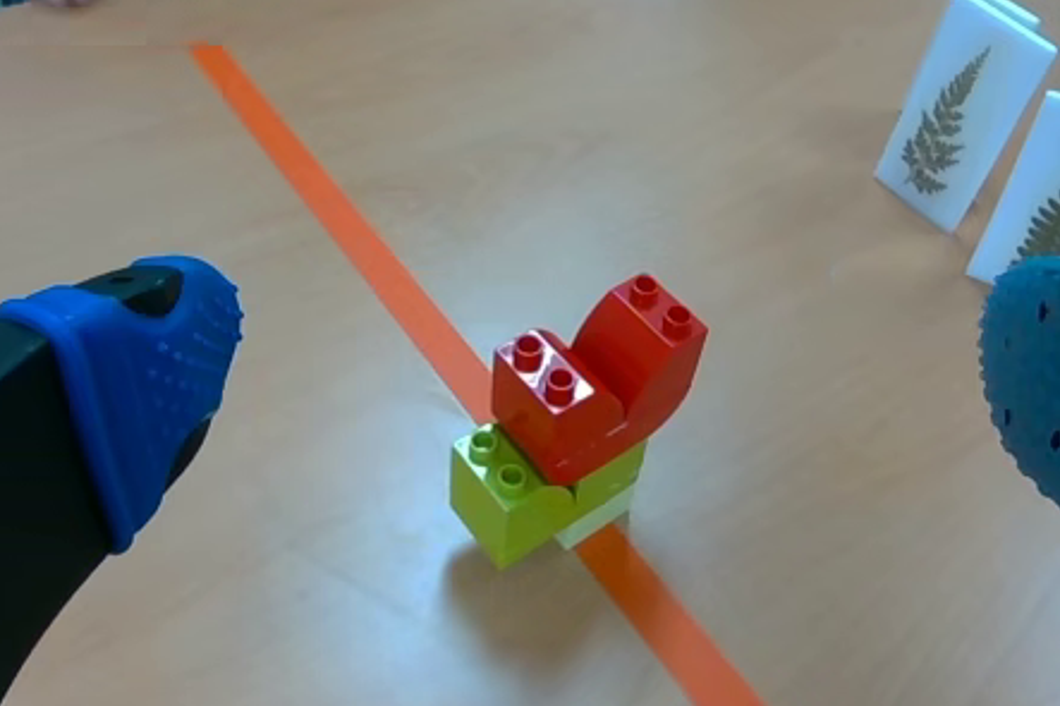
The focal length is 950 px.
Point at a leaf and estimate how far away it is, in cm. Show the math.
Pixel: (936, 147)
Endpoints: (916, 187), (974, 58)
Size in pixels = sqrt((974 - 916)^2 + (187 - 58)^2) = 141 px
True size ≈ 7.4 cm
Depth = focal length * true size / size in pixels = 950 * 7.4 / 141 = 49.9 cm
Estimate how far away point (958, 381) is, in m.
0.412
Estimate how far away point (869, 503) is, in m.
0.366
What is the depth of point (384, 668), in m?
0.308
